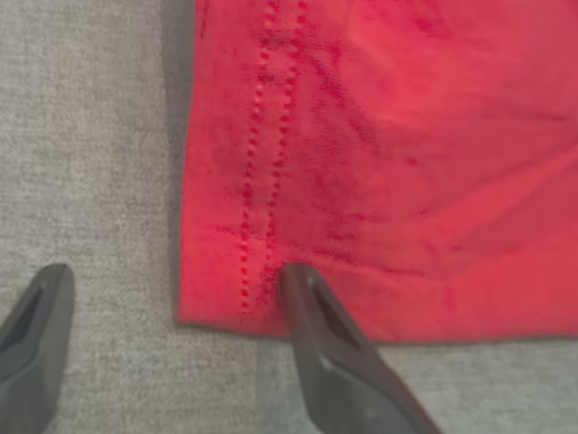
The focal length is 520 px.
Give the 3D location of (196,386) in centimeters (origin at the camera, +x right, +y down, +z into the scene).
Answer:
(-1.8, 3.4, 10.2)

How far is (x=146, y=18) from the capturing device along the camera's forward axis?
0.143 m

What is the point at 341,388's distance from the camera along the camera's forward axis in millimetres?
79

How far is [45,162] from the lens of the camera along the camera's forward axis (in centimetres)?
11.0

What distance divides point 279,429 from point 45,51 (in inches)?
4.11

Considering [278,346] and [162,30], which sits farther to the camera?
[162,30]

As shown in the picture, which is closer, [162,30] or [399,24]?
[399,24]

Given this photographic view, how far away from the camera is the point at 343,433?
0.257ft

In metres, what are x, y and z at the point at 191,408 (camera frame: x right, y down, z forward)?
(-0.019, 0.038, 0.100)

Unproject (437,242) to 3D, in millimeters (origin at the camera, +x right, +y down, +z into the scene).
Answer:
(32, 6, 122)

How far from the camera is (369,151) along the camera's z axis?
0.352ft

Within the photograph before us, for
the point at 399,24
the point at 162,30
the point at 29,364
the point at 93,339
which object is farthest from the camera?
the point at 162,30

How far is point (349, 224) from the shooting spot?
0.112 meters

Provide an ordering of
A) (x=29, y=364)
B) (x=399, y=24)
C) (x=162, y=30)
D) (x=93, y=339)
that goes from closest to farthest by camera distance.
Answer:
(x=29, y=364)
(x=93, y=339)
(x=399, y=24)
(x=162, y=30)

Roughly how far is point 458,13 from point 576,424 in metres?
0.102

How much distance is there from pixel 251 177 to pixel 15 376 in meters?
0.057

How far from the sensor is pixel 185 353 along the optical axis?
10.4 centimetres

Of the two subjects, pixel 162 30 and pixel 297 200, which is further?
pixel 162 30

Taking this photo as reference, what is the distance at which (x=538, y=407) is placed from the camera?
136 mm

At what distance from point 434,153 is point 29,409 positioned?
9.0cm

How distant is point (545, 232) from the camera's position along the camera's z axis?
142 mm

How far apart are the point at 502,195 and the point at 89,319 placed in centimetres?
9.6

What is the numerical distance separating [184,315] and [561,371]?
0.328ft
